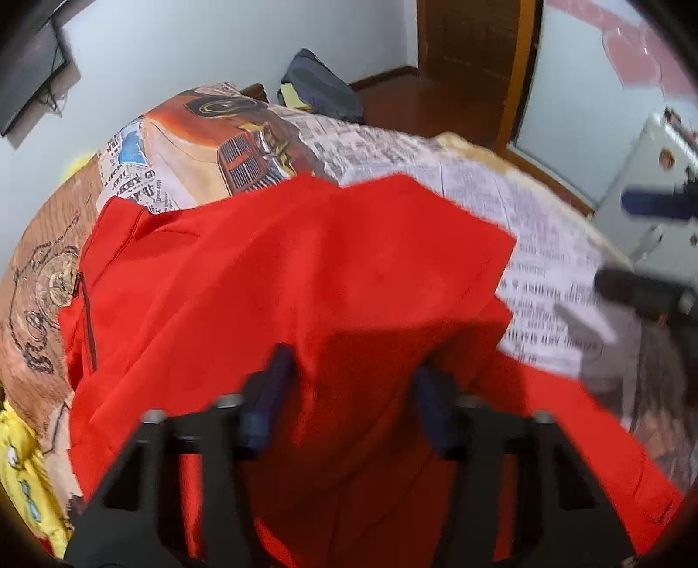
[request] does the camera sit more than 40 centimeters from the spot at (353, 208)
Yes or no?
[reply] no
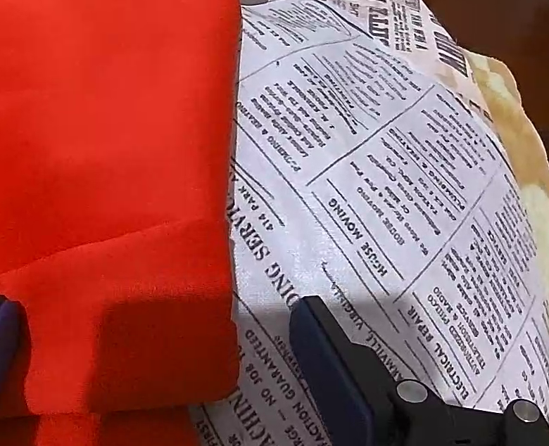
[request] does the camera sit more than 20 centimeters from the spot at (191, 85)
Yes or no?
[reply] no
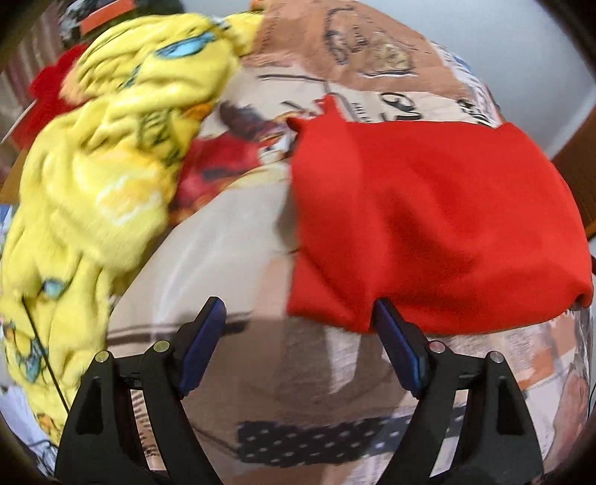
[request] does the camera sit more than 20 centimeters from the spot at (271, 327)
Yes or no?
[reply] no
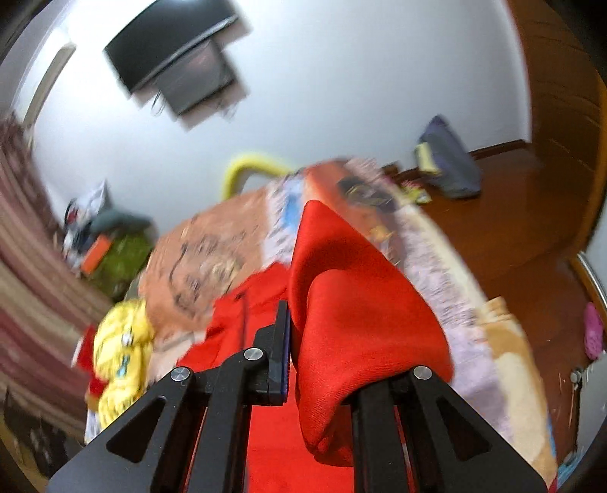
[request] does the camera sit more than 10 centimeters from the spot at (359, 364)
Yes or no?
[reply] no
